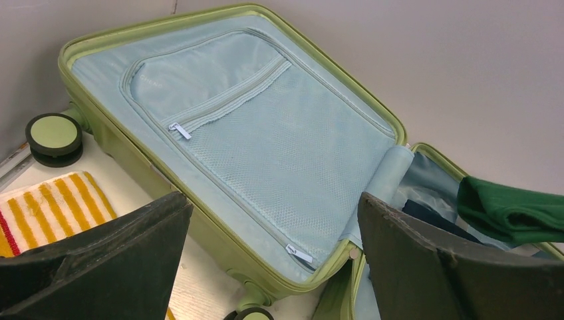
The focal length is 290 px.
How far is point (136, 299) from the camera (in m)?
0.097
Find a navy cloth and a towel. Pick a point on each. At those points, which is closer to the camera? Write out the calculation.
Navy cloth: pixel (416, 209), depth ≈ 55.2 cm
Towel: pixel (50, 210), depth ≈ 32.4 cm
Compare the depths: 32.4 < 55.2
Closer: towel
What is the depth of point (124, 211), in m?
0.372
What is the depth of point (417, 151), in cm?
54.6
